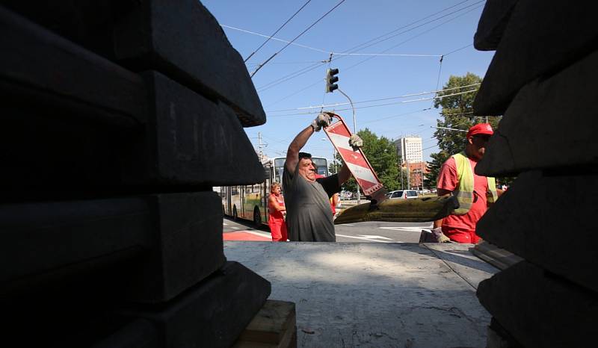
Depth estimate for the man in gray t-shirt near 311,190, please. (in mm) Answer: The depth of the man in gray t-shirt near 311,190 is 3835 mm.
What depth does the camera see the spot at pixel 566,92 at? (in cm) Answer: The range from the camera to the spot at pixel 566,92 is 194.0 cm.
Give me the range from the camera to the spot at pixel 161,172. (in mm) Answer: The spot at pixel 161,172 appears at a camera distance of 1952 mm.
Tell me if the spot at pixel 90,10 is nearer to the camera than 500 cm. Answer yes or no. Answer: yes
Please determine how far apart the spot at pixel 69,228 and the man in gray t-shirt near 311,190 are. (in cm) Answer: Measured in 3D, the distance from the spot at pixel 69,228 to the man in gray t-shirt near 311,190 is 235.6 cm.
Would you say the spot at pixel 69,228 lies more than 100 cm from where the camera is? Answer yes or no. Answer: yes
